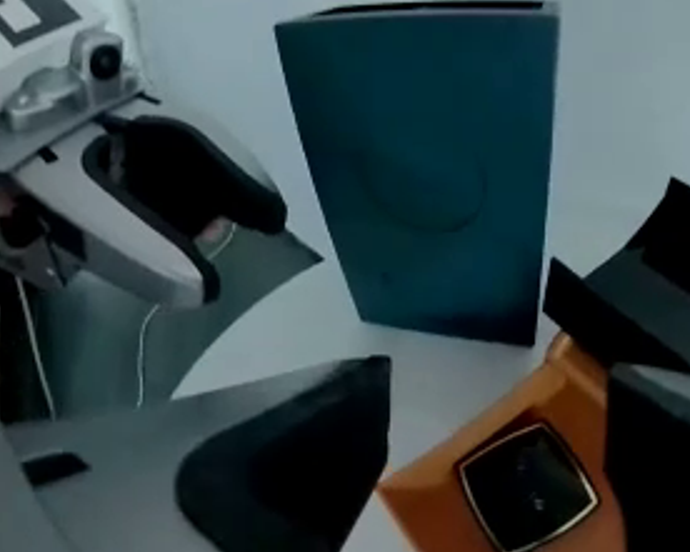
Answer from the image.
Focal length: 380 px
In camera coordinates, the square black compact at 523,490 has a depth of 19 cm.
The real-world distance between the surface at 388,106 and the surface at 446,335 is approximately 19 cm.
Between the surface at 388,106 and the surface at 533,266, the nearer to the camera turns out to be the surface at 388,106.
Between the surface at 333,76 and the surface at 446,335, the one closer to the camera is the surface at 333,76.
